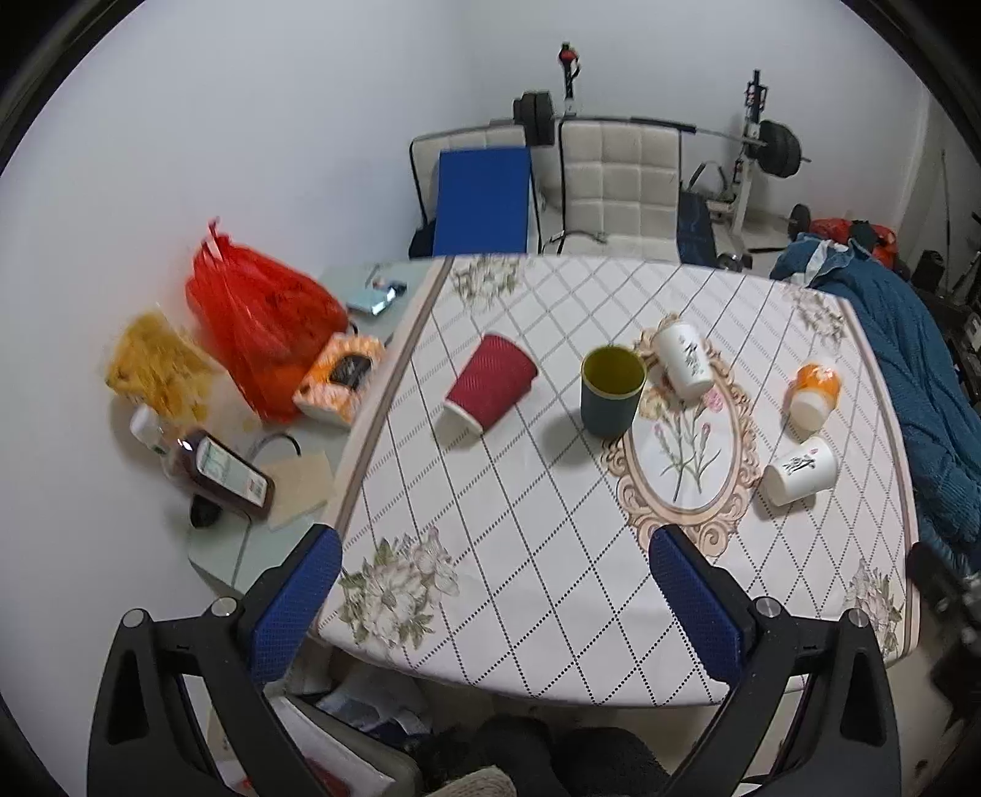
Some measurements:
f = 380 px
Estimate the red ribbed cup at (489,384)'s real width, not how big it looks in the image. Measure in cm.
8.1 centimeters
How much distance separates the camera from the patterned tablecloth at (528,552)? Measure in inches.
15.7 inches
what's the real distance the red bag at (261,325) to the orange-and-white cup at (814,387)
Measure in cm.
79.8 centimeters
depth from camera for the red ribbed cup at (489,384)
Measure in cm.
44.9 centimeters
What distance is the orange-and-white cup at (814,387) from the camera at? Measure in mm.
366 millimeters
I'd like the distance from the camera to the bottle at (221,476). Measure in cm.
38.4 centimeters
